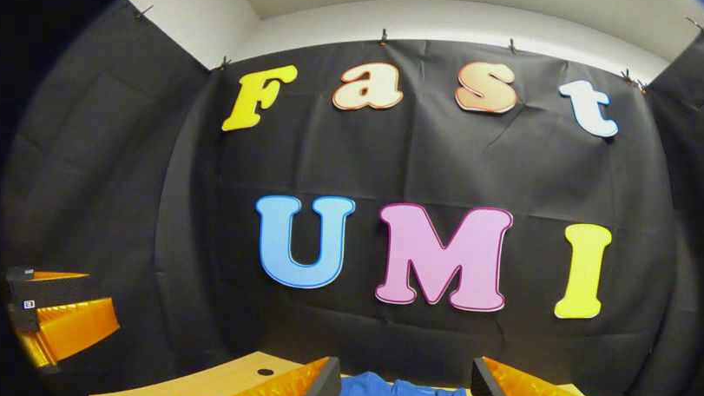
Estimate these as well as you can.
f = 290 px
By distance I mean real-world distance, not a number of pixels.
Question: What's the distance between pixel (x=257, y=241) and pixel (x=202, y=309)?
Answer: approx 41.9 cm

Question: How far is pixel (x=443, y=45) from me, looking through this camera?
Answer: The camera is 91.1 cm from pixel (x=443, y=45).

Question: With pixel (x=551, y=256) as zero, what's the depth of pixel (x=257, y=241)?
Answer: The gap is 29.5 cm.

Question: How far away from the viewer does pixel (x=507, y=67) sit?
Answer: Maybe 81.1 cm.

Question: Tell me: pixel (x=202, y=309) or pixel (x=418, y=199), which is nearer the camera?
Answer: Pretty sure it's pixel (x=418, y=199).

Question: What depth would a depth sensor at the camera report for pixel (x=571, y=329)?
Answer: 52.9 cm.

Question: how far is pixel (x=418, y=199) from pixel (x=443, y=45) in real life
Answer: They're about 73.1 cm apart.

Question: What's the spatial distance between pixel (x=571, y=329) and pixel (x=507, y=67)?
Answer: roughly 104.3 cm

